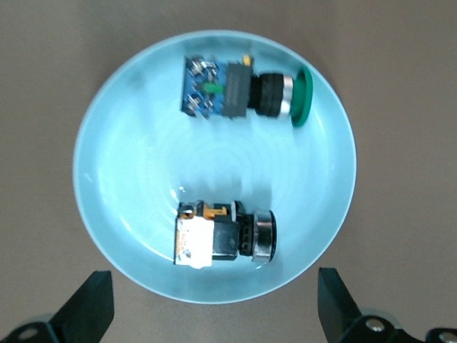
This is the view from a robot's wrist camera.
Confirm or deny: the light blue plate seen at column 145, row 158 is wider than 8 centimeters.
yep

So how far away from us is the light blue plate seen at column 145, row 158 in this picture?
0.24 meters

